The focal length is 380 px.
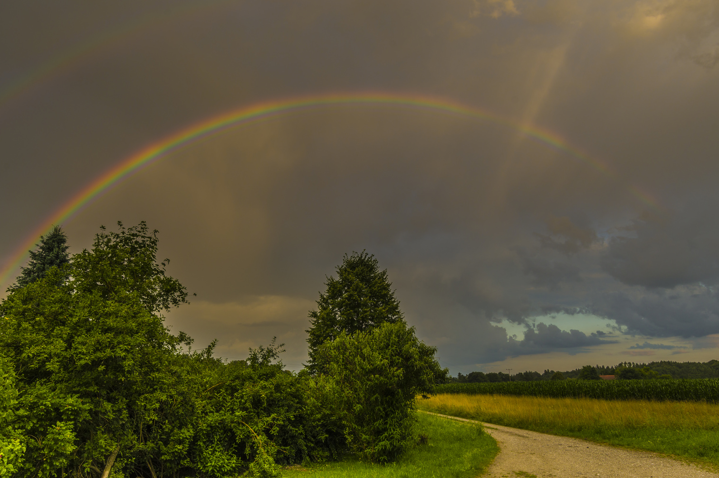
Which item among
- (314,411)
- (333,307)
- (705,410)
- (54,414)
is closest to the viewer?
(54,414)

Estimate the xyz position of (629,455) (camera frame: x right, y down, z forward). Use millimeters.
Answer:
(10412, 8368, 14480)

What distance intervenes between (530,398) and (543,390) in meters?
13.0

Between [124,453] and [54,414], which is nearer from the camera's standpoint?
[54,414]

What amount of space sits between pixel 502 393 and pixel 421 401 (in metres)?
13.5

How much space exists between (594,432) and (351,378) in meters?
14.7

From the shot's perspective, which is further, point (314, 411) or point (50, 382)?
point (314, 411)

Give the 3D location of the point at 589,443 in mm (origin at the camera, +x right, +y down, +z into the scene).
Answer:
(10896, 9731, 17826)

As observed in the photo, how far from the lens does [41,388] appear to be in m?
8.54

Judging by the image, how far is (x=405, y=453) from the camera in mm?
14077

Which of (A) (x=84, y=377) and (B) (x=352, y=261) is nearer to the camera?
(A) (x=84, y=377)

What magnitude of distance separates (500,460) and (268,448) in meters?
8.55

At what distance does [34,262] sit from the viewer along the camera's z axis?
3727 cm

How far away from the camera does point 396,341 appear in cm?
1416

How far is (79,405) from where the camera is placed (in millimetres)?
8817

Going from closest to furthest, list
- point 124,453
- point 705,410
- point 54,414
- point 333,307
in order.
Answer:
point 54,414 → point 124,453 → point 705,410 → point 333,307

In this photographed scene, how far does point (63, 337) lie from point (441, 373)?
12.3 m

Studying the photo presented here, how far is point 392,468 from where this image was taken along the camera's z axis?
12.3 meters

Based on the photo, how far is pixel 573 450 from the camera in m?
15.9

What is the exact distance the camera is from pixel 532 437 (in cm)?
2062

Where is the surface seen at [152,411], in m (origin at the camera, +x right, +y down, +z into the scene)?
(-6.24, 5.24, 11.48)

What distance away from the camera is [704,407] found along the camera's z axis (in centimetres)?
2004

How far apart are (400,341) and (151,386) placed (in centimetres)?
833
